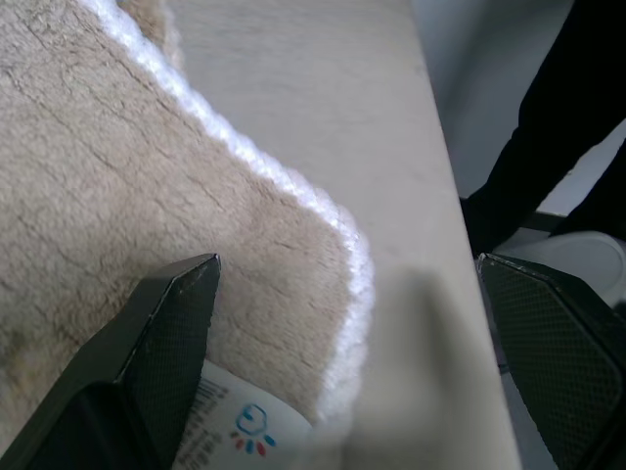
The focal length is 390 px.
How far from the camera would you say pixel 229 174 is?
11.5 cm

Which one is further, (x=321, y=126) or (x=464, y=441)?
(x=321, y=126)

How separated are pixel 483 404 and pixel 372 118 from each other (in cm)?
12.0

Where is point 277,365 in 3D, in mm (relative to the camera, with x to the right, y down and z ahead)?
(-9, 31, 92)

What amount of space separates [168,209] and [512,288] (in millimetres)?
88

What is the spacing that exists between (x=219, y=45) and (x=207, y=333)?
150 mm

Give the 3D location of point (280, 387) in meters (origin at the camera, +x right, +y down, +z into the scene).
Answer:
(-0.008, 0.035, 0.090)

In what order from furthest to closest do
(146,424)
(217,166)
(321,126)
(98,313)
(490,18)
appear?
(490,18)
(321,126)
(217,166)
(98,313)
(146,424)

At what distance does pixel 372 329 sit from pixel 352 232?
32 millimetres

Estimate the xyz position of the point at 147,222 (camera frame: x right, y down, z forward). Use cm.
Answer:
(-4.3, -0.4, 9.9)

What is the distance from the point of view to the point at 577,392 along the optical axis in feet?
0.21

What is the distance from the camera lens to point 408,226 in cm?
12.9

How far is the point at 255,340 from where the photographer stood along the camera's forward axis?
0.312 ft

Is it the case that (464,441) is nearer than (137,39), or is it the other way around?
(464,441)

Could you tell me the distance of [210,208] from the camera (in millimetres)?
108

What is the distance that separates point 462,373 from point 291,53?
16.7 cm

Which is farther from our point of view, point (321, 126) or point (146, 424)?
point (321, 126)

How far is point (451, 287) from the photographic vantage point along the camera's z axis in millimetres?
116

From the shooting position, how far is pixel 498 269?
0.309 ft

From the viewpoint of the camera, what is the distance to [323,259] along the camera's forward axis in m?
0.11

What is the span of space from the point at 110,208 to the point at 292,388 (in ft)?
0.21

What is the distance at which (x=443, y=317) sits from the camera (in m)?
0.11

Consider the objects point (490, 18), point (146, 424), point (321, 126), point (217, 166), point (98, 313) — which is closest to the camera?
point (146, 424)
